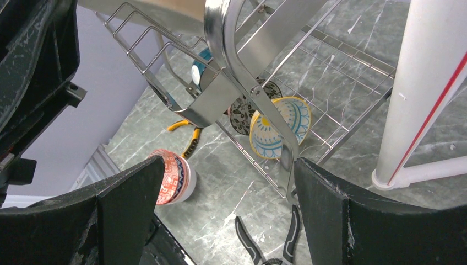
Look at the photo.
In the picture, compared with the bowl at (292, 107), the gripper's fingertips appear lower.
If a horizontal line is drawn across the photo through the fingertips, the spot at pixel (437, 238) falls below it.
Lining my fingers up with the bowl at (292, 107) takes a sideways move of 10.4 cm to the right.
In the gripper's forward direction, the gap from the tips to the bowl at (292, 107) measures 23.0 cm.
